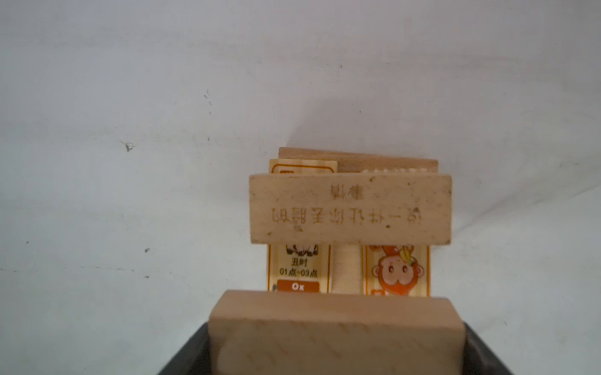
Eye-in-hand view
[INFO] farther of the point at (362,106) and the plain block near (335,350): point at (362,106)
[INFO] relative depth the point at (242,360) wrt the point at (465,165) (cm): -5
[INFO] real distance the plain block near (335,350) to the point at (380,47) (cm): 13
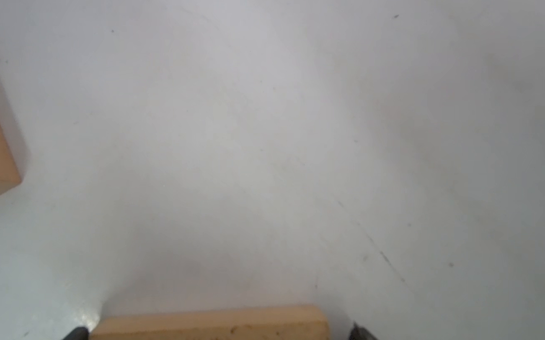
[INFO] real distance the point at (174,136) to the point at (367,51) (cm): 8
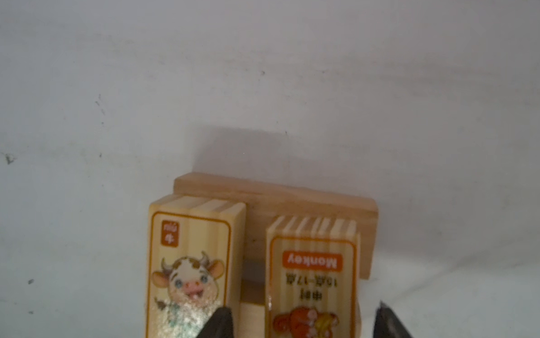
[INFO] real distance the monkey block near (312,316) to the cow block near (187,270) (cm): 4
